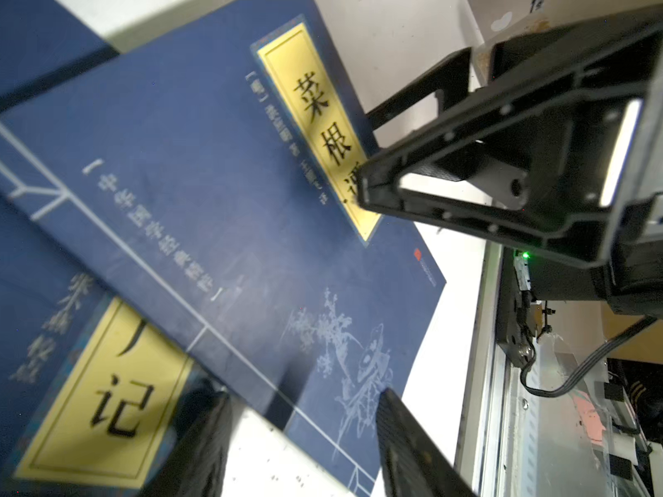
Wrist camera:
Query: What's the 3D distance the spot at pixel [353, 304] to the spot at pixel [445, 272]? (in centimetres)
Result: 13.5 cm.
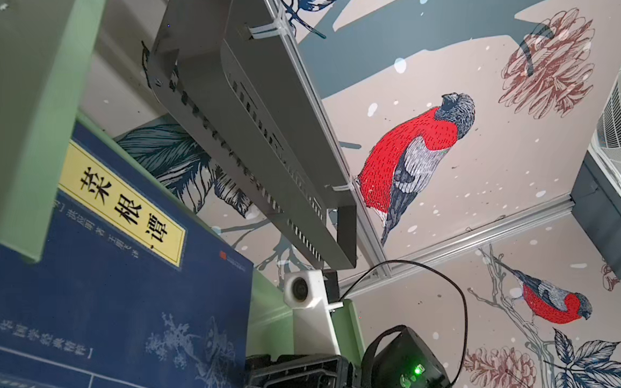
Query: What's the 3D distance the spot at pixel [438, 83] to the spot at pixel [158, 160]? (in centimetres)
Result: 42.9 cm.
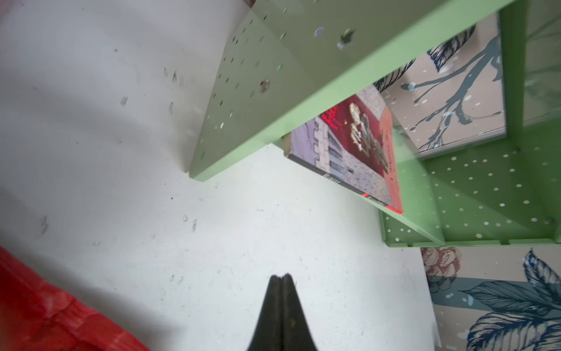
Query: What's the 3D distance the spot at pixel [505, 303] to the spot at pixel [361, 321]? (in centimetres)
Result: 57.8 cm.
